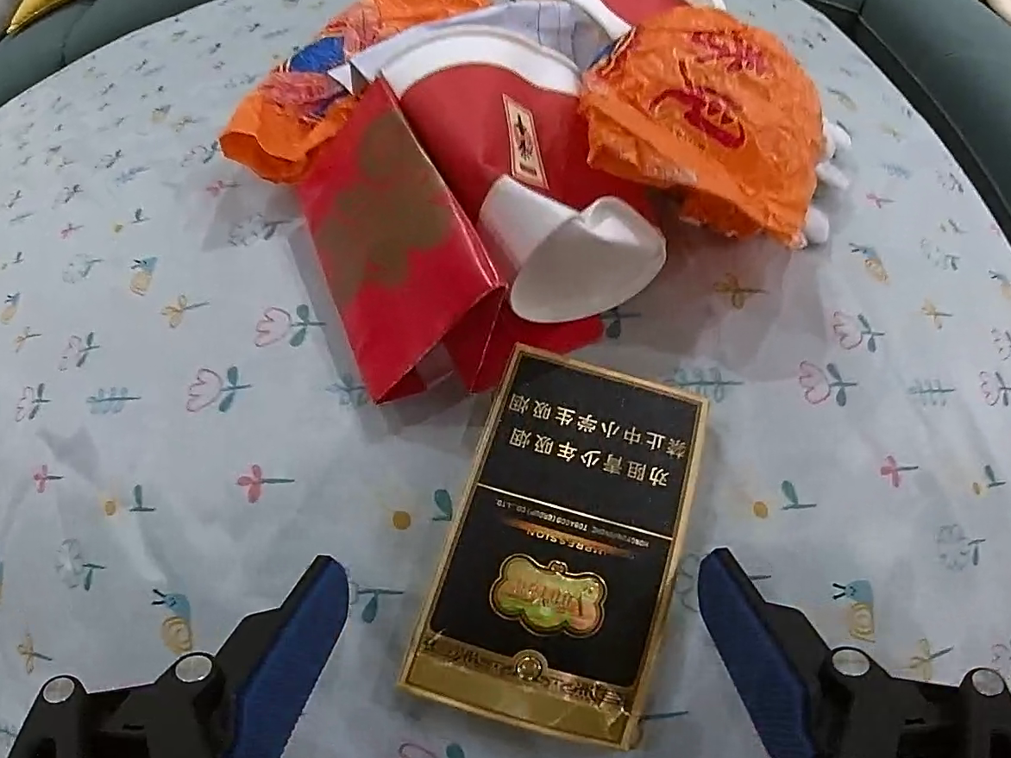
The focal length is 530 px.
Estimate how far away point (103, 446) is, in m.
0.14
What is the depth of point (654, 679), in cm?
11.7
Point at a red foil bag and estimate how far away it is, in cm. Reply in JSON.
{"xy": [396, 247], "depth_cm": 12.7}
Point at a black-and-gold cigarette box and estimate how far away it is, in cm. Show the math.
Pixel: (561, 541)
Opposite edges: (457, 518), (673, 580)
Span in pixels = sqrt((673 - 457)^2 + (580 - 518)^2) = 225 px
Real span ≈ 5.2 cm
Distance from the camera = focal length * real span / span in pixels = 530 * 5.2 / 225 = 12.2 cm
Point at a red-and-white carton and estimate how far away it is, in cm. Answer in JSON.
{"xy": [518, 137], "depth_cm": 12.7}
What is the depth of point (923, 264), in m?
0.17
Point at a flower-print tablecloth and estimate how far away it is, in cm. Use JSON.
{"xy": [86, 455], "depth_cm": 13.5}
